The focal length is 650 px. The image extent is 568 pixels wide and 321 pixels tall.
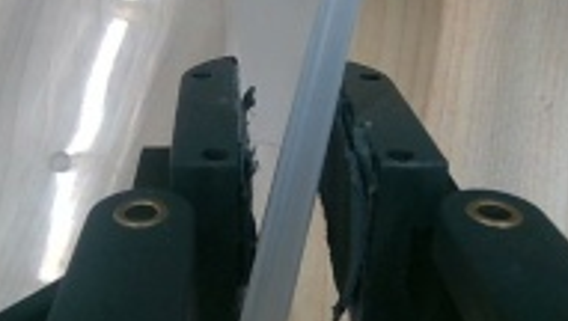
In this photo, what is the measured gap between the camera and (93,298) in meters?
0.06

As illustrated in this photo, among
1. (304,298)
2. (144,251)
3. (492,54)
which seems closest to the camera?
(144,251)

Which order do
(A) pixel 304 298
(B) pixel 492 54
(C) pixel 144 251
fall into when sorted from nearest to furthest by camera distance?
(C) pixel 144 251 → (A) pixel 304 298 → (B) pixel 492 54

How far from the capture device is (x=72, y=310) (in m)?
0.06

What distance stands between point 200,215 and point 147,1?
0.13m

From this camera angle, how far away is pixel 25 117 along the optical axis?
18.4cm

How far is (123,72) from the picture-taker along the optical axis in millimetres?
188

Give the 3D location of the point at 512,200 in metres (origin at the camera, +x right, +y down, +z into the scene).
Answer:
(0.027, 0.005, 0.080)

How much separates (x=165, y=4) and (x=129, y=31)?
0.55 inches

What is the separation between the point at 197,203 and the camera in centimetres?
8.2

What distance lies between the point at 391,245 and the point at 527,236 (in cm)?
1.7

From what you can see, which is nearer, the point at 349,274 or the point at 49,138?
the point at 349,274

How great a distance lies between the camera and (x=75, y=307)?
0.06m

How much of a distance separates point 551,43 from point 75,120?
0.451ft

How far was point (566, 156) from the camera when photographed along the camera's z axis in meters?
0.18

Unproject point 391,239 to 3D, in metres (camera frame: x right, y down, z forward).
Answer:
(0.013, 0.010, 0.084)

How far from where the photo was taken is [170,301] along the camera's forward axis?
0.207ft

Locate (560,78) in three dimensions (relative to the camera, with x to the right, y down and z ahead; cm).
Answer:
(7.6, -2.3, 18.3)

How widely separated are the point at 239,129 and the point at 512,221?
0.123ft

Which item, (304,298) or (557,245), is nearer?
(557,245)

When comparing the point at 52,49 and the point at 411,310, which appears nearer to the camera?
the point at 411,310

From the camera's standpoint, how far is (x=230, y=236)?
83 mm
